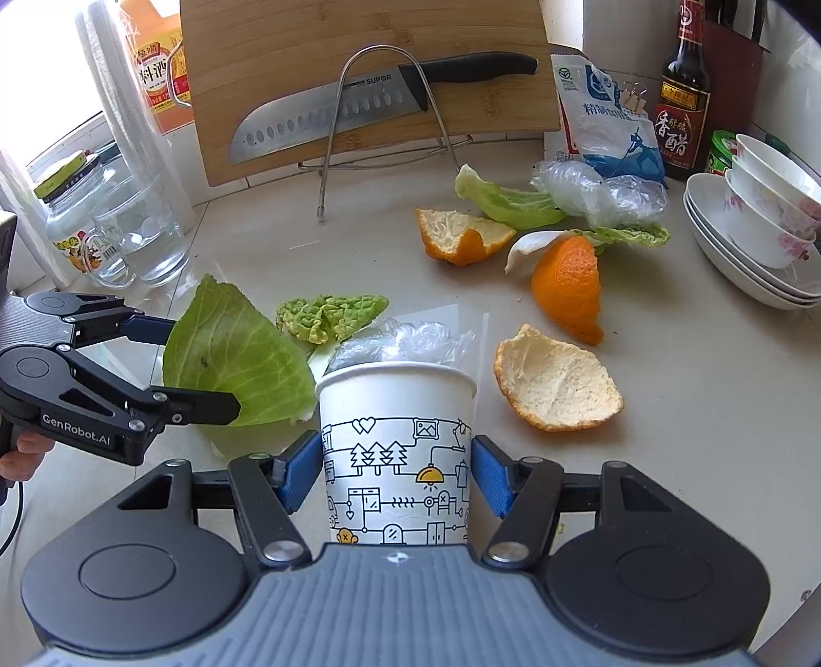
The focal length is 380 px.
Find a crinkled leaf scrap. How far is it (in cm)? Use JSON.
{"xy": [328, 313], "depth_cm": 21.7}
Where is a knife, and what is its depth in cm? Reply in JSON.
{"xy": [349, 107], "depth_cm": 28.6}
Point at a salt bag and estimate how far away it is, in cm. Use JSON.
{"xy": [610, 122], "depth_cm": 30.6}
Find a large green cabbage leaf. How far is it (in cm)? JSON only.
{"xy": [231, 359], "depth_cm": 18.6}
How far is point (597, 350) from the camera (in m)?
0.22
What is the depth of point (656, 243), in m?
0.21
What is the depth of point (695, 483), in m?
0.16
